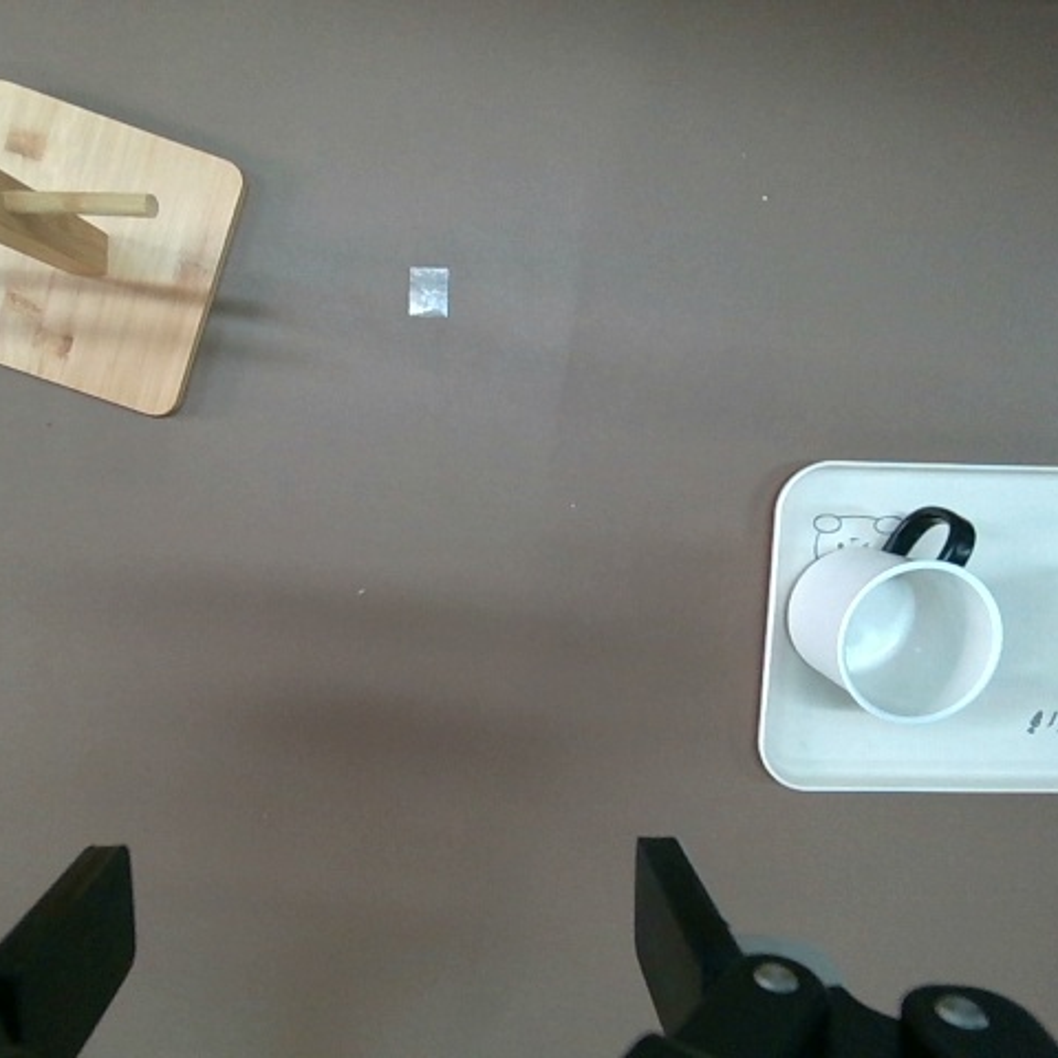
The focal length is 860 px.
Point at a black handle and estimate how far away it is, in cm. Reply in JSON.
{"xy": [924, 519], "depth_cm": 52.2}
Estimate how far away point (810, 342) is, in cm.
53.6
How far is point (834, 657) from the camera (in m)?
0.495
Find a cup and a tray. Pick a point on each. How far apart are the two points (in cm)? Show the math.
Cup: pixel (904, 629), depth ~ 55.9 cm
Tray: pixel (1050, 732), depth ~ 57.1 cm
Gap in the image plane ~ 12.7 cm
Depth gap = 57.1 - 55.9 = 1.2 cm
Straight-line distance = sqrt(gap in the image plane**2 + depth gap**2) = sqrt(12.7**2 + 1.2**2) = 12.8 cm
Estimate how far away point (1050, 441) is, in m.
0.547
